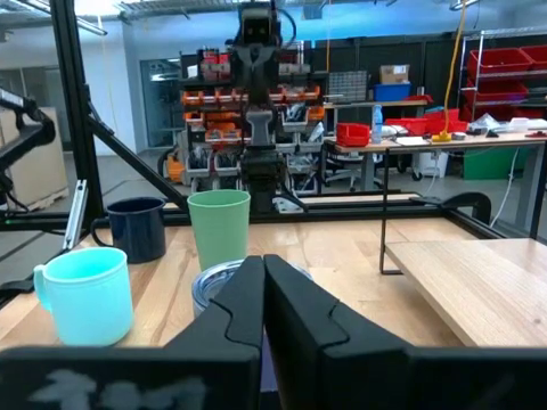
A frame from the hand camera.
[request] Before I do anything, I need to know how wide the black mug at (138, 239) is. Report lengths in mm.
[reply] 82
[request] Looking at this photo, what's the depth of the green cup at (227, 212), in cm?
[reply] 46.5
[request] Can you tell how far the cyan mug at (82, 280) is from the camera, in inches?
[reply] 14.0
